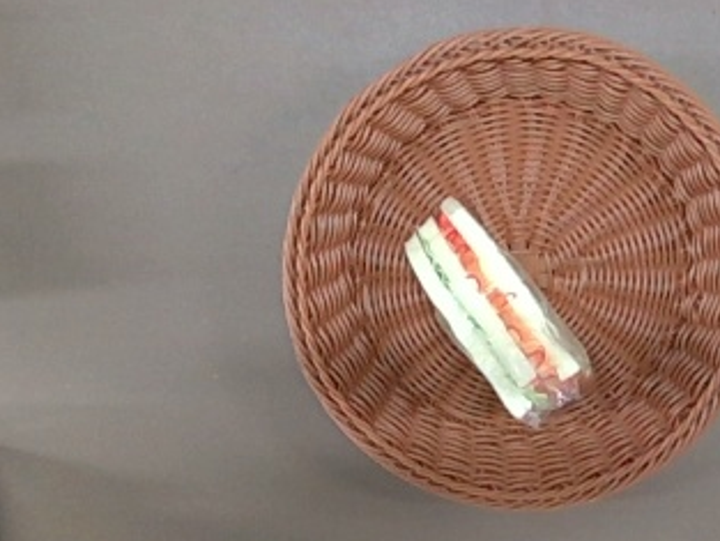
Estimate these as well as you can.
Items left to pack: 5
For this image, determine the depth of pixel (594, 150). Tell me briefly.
About 0.560 m from the camera.
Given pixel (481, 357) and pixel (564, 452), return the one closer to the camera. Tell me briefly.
Pixel (481, 357) is in front.
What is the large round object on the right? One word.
Basket
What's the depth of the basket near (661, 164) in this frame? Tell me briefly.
Maybe 0.552 m.
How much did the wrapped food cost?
Can't tell from the photo.
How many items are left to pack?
There are 5 items left to pack.
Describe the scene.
A round brown wicker basket sits on a plain grey surface, with its right edge cut off by the frame. Inside it lies a wrapped sandwich with white bread and red, orange and green fillings. The left side of the surface is empty.
